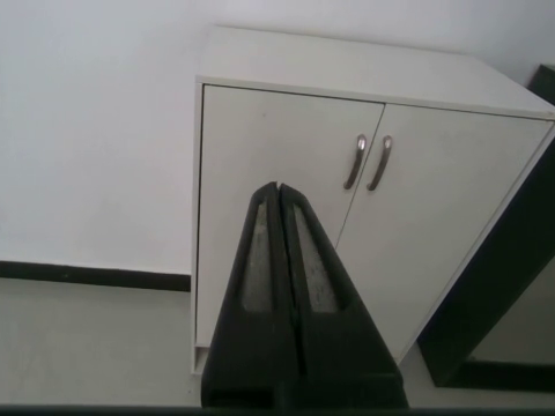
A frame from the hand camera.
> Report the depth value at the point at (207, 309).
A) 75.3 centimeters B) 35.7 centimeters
A
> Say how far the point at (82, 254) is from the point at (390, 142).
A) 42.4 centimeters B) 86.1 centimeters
B
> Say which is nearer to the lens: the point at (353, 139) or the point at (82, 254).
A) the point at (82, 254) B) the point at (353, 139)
B
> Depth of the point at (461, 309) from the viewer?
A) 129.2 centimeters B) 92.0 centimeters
B
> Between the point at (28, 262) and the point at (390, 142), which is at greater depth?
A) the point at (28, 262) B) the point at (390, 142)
A
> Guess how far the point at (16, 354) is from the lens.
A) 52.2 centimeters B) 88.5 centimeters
B
